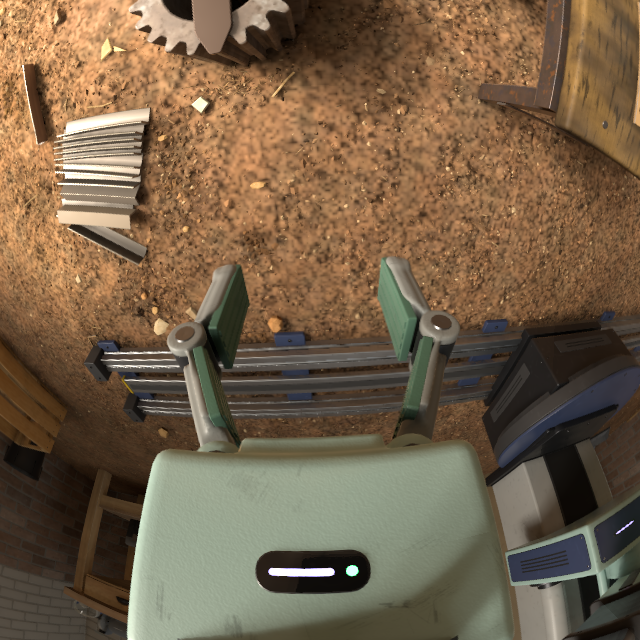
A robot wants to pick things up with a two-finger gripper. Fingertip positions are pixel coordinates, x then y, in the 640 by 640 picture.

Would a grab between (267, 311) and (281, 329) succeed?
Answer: Yes

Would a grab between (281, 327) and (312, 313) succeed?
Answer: No

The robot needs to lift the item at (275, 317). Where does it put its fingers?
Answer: [[262, 319], [289, 322]]

